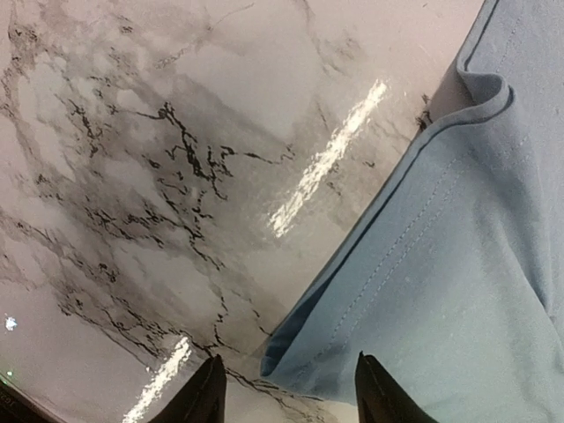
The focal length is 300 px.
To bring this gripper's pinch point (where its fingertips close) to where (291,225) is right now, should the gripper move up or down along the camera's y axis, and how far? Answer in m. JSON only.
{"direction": "up", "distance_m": 0.051}

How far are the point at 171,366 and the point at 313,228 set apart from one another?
0.257 feet

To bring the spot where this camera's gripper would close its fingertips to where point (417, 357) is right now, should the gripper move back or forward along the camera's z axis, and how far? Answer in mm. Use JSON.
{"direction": "forward", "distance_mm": 26}

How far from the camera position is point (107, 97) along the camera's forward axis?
0.082m

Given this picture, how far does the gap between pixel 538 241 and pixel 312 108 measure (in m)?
0.122

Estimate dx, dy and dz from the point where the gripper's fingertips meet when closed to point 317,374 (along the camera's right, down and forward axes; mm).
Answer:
(12, 12, 19)

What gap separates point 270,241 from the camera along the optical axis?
0.099 m

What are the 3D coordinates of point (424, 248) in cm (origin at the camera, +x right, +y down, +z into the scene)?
(5.3, 1.2, 10.7)

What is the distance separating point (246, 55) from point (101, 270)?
9.0 cm

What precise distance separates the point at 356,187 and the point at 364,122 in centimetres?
2.3

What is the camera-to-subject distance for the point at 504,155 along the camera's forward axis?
0.310ft

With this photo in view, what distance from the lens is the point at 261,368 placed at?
0.354 feet

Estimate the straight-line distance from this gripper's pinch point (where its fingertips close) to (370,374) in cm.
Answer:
3.0

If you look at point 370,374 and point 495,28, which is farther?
point 495,28

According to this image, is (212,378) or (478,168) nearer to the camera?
(212,378)

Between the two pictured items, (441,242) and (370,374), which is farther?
(441,242)

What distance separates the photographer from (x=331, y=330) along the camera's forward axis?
10.8cm

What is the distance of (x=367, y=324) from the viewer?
0.110 metres

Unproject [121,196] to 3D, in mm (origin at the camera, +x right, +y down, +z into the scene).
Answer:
(-56, -7, 89)

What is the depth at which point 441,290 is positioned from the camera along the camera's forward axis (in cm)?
11.3

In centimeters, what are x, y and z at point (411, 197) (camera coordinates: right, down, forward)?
(4.6, -0.7, 10.3)

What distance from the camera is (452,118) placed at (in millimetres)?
96

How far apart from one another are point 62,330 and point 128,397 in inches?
1.63

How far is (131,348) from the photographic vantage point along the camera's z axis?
0.099 m

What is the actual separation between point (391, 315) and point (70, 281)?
0.419ft
